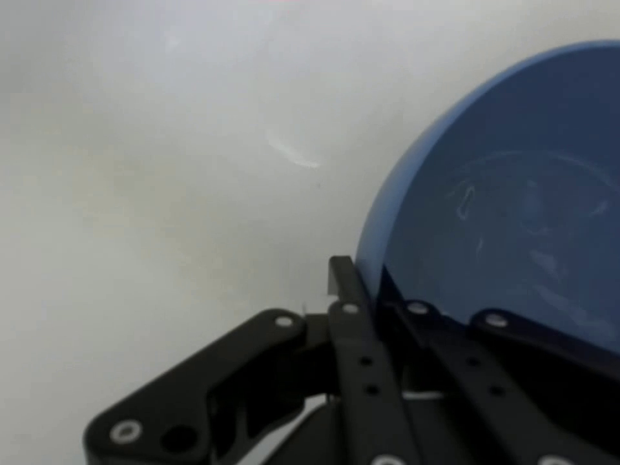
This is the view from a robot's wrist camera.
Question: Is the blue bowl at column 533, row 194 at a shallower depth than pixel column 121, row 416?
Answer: no

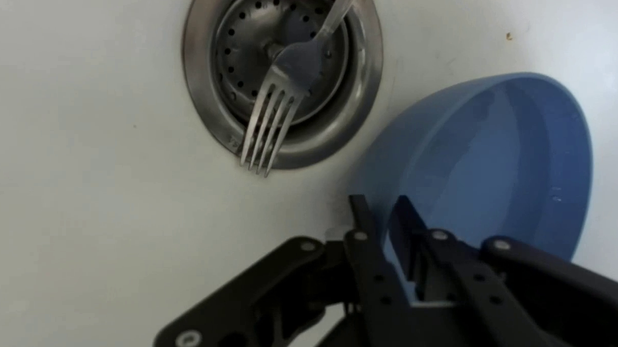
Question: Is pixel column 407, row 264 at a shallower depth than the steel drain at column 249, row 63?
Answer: yes

